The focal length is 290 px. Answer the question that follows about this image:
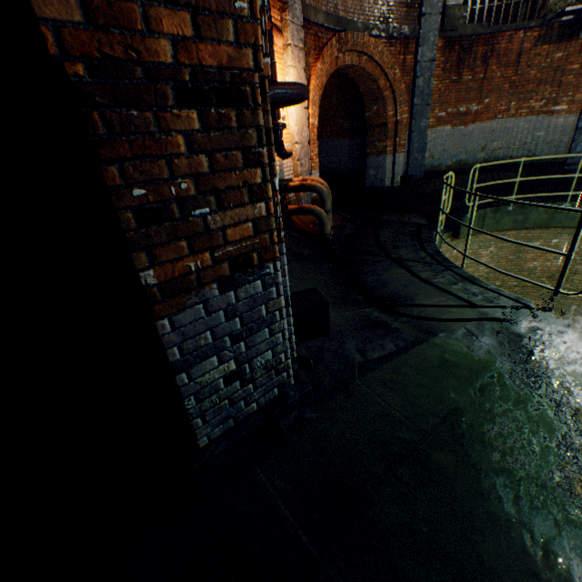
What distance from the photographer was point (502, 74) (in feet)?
31.9

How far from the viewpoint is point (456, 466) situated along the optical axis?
226 centimetres

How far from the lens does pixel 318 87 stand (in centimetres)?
757

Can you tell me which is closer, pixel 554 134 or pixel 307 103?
pixel 307 103

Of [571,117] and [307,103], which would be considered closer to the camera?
[307,103]

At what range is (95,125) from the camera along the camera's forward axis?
3.68 ft

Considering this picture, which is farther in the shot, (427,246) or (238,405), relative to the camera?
(427,246)

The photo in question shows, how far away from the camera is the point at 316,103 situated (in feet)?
25.0

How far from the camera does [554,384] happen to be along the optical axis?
2.99m

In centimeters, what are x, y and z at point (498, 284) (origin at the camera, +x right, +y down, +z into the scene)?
(697, -23, 977)

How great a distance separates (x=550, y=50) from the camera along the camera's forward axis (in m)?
9.22

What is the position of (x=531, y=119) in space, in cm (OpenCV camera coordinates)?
(834, -595, 1009)

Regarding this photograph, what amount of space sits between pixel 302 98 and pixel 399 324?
328 centimetres

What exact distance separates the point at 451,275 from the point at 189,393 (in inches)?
176

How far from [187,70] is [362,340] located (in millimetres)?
2723

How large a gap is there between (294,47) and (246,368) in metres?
7.32

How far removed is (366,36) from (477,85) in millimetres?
4552

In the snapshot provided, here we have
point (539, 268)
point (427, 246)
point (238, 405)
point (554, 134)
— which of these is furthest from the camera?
point (554, 134)

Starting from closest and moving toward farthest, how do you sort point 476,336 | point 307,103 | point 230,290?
point 230,290
point 476,336
point 307,103

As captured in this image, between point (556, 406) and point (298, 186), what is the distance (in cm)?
533

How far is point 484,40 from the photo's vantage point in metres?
9.35

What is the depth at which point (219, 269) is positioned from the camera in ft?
5.43

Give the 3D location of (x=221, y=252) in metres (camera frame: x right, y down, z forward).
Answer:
(-0.39, -0.22, 1.63)
